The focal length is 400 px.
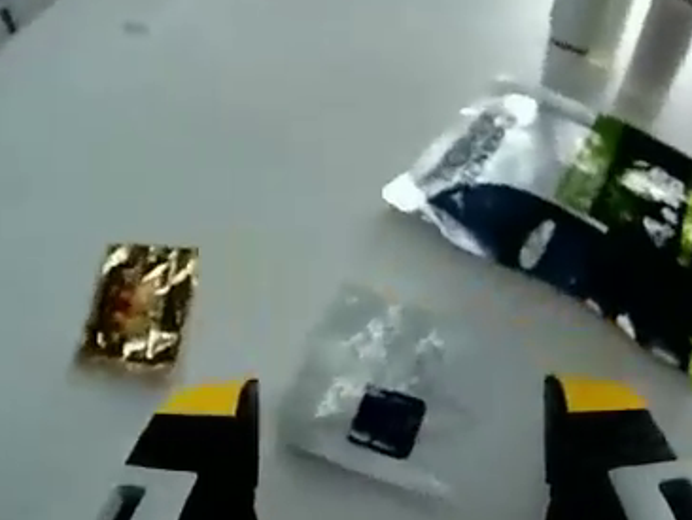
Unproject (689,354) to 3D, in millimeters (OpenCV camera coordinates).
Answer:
(133, 44, 113)

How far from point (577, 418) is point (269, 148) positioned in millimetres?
181

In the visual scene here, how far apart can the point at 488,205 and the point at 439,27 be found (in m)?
0.16

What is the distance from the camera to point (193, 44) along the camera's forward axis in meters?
0.28

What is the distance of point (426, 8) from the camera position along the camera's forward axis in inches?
9.96

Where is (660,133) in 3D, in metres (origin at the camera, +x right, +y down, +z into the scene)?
(0.177, -0.067, 0.167)

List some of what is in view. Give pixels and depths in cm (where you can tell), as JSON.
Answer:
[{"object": "clear sachet", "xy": [379, 388]}, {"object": "green packet", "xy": [605, 208], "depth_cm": 14.7}, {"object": "gold sachet", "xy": [142, 305], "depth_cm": 16.5}, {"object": "white bottle", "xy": [672, 10], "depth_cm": 11.3}]

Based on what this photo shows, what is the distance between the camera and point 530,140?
0.17 metres

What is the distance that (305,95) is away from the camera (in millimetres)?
217

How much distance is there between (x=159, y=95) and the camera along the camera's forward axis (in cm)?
24.7

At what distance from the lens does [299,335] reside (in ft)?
0.49

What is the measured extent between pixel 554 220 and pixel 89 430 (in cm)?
22.2

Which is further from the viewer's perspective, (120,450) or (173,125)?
(173,125)

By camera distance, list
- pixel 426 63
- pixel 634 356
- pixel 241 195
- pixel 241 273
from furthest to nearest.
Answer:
1. pixel 426 63
2. pixel 241 195
3. pixel 241 273
4. pixel 634 356

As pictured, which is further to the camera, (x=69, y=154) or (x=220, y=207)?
(x=69, y=154)

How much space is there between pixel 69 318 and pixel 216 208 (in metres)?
0.10

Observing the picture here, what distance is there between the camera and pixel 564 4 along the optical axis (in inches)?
5.71

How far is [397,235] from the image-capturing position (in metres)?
0.16
